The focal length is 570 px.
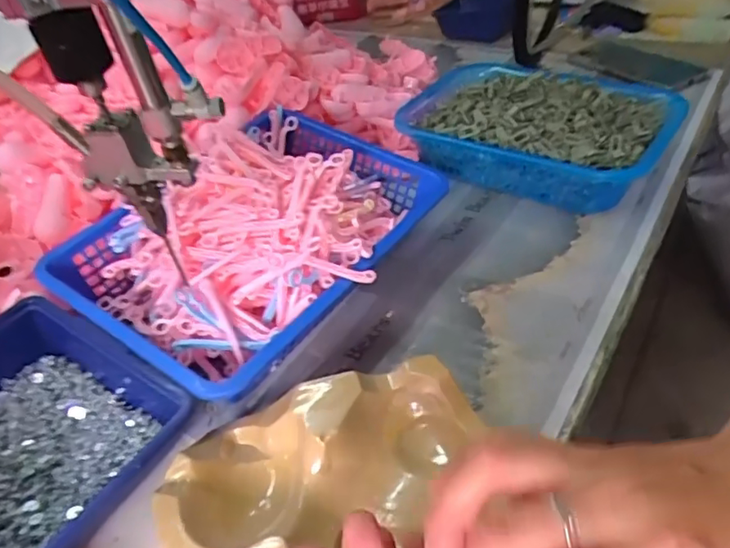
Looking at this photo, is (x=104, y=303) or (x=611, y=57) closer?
(x=104, y=303)

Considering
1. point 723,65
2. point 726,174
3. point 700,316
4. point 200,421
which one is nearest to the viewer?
point 200,421

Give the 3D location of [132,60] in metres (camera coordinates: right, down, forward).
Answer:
(-0.098, -0.090, 0.236)

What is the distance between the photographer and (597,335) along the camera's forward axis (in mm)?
428

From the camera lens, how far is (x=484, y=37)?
844mm

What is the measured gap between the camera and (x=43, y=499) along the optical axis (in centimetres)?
34.8

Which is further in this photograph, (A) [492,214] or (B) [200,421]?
(A) [492,214]

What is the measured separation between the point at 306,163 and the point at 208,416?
211mm

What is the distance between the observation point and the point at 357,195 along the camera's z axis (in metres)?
0.482

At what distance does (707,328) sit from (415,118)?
100.2 centimetres

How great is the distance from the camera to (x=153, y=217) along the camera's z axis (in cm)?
29.5

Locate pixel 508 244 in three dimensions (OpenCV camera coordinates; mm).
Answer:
(130, -27, 515)

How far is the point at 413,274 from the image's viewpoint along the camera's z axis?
1.604ft

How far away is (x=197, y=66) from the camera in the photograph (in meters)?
0.572

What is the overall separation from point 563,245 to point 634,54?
0.437m

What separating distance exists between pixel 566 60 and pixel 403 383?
1.988 ft

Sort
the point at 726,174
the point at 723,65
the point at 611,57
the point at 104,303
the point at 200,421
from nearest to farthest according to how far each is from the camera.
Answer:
1. the point at 200,421
2. the point at 104,303
3. the point at 723,65
4. the point at 611,57
5. the point at 726,174

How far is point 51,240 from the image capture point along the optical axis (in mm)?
511

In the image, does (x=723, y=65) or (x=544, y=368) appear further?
(x=723, y=65)

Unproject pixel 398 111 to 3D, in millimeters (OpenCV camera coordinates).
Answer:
(35, -172, 600)

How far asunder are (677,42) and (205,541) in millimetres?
874

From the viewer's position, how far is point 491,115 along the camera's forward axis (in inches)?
21.12

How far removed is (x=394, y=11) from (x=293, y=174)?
2.126ft
